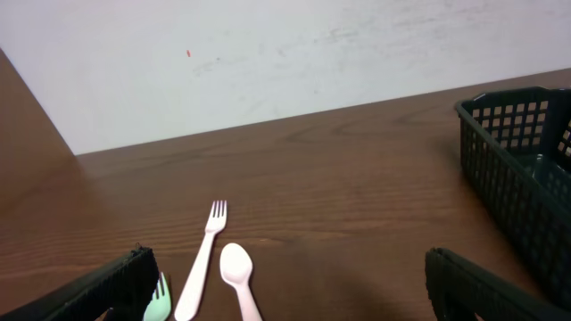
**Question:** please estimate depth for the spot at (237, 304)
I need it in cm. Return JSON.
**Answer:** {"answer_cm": 27.2}

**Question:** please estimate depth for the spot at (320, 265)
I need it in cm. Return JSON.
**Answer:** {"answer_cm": 29.2}

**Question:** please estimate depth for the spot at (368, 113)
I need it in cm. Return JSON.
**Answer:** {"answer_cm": 56.6}

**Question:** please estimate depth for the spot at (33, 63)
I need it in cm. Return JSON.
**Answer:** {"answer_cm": 57.2}

